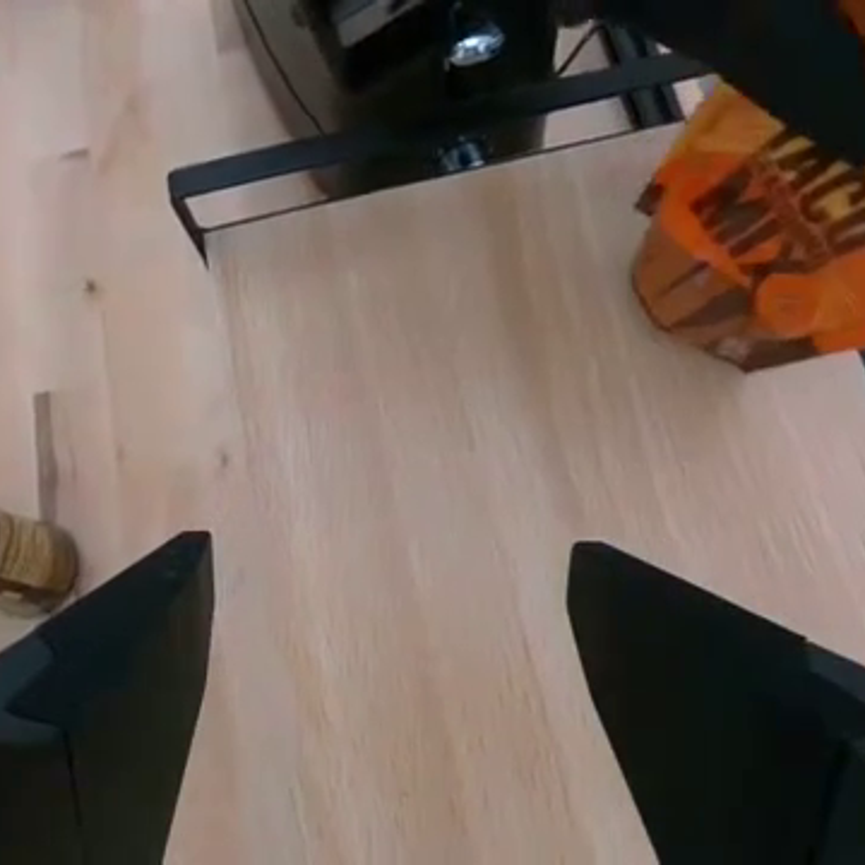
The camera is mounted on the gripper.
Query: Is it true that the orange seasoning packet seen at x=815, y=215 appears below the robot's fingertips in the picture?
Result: No.
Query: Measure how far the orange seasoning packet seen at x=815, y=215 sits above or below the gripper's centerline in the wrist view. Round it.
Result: You need 4 cm up.
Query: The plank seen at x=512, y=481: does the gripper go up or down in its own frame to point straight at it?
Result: Go down.
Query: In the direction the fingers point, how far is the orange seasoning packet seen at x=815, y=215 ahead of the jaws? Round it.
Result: Approx. 8 cm.
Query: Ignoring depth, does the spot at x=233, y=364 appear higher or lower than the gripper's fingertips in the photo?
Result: The spot at x=233, y=364 is higher in the photo.
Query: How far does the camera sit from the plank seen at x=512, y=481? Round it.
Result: Roughly 24 cm.
